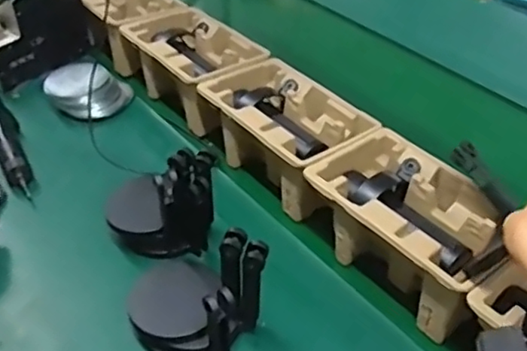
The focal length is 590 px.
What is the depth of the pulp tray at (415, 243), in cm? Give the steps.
Opposite edges: (304, 171), (469, 311)
Physical size ≈ 25.6 cm
Size in pixels = √((469 − 304)² + (311 − 171)²) = 216 px
Distance from the camera = focal length × physical size / size in pixels = 590 × 25.6 / 216 = 69.9 cm
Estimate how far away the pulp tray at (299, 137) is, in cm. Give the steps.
Opposite edges: (198, 87), (380, 126)
Physical size ≈ 26.0 cm
Size in pixels = √((380 − 198)² + (126 − 87)²) = 186 px
Distance from the camera = focal length × physical size / size in pixels = 590 × 26.0 / 186 = 82.5 cm
